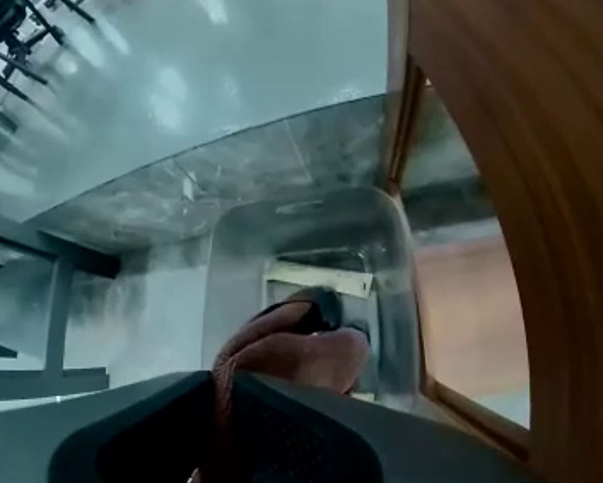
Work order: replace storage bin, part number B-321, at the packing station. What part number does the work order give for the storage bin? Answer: The part number is B-321.
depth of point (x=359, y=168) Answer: 0.436 metres
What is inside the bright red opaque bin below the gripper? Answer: The bin below the gripper is not red and opaque; it is clear or greyish and see-through.
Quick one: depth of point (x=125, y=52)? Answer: 0.514 metres
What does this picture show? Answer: A wrist-camera view looks down at a gripper with a reddish-brown cloth over a clear plastic bin, next to a curved wooden surface.
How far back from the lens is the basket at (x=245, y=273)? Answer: 0.476 metres
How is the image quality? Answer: Blurry, with a bluish-green tint.
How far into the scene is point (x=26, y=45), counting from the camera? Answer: 0.897 metres
